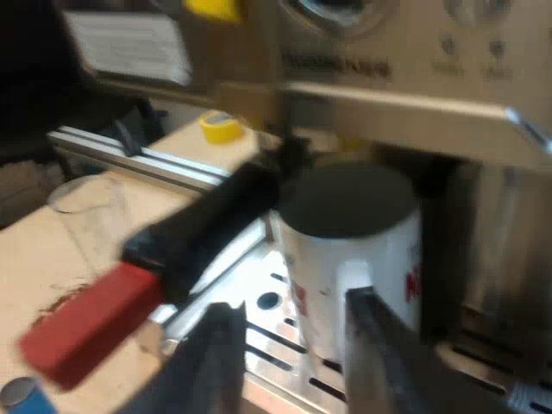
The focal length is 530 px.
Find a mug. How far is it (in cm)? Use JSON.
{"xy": [354, 250], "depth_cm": 26.2}
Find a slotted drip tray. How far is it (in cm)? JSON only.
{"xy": [274, 300], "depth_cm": 37.8}
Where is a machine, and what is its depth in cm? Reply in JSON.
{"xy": [388, 60], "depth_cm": 16.0}
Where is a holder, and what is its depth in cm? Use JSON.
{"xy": [207, 219], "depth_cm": 21.8}
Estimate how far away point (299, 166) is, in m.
0.266
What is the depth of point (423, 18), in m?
0.147
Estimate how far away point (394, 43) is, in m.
0.156
